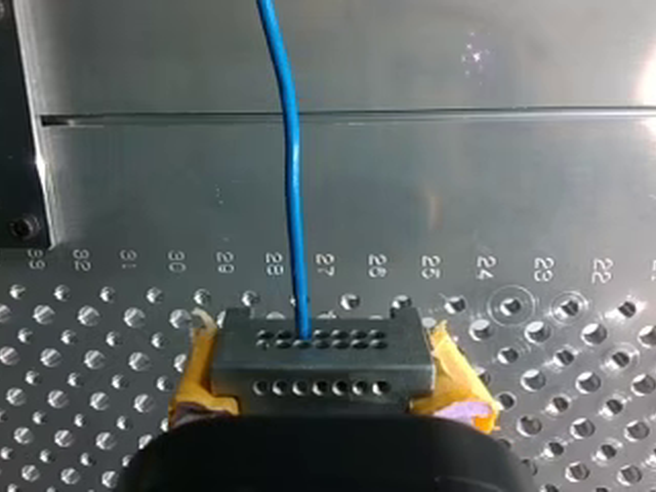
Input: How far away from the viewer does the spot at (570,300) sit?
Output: 0.230m
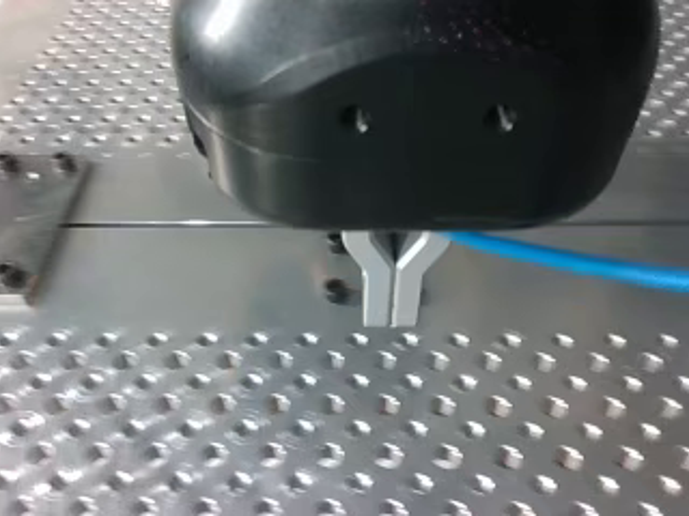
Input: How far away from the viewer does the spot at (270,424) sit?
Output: 0.232m
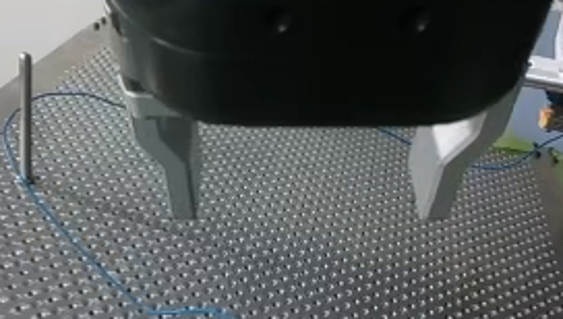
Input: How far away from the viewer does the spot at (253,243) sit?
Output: 0.704m
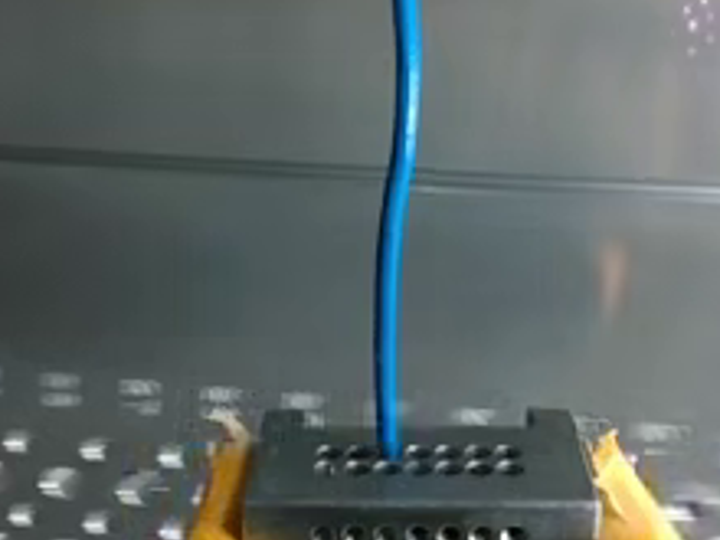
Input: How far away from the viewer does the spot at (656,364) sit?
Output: 0.208m
